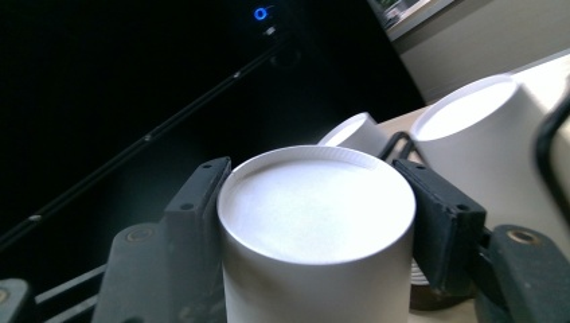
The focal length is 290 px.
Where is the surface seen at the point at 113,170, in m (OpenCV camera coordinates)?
(-0.639, 0.034, 1.089)

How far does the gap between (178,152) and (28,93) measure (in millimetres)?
517

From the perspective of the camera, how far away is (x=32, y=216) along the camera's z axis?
961mm

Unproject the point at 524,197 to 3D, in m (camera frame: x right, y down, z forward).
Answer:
(0.110, 0.017, 0.133)

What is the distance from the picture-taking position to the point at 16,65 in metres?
0.965

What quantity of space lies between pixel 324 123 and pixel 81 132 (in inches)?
43.13

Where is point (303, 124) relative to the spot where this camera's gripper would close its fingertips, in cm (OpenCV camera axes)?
(9.0, -19.9, 142.4)

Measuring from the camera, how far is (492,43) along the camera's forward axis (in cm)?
137.4

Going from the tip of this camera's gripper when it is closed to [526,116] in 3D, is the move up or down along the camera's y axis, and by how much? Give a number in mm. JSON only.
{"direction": "up", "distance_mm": 26}

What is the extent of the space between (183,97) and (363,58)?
85.5 centimetres

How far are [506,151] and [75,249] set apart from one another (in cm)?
124.6

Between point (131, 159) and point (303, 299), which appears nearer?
point (303, 299)

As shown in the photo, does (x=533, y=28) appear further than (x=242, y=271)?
Yes

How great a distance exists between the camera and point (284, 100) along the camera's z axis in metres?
1.482

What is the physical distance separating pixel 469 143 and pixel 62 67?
1.292 metres

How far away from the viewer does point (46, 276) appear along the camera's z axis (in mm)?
967

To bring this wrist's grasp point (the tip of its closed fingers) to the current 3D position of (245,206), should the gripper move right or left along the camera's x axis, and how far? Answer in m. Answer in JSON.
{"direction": "left", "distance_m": 0.020}

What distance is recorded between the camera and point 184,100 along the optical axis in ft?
4.105

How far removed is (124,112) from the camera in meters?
1.126

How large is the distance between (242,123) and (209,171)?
130.1cm

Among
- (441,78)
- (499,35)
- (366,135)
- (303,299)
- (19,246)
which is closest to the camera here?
(303,299)

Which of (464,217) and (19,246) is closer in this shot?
(464,217)

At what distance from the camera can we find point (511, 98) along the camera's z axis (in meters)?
0.128

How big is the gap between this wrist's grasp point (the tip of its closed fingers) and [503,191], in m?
0.097

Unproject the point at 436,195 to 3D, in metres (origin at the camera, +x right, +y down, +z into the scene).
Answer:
(0.039, 0.009, 0.076)

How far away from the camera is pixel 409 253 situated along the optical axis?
0.076m

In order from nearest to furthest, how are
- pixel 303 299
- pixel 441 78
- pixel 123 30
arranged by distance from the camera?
1. pixel 303 299
2. pixel 123 30
3. pixel 441 78
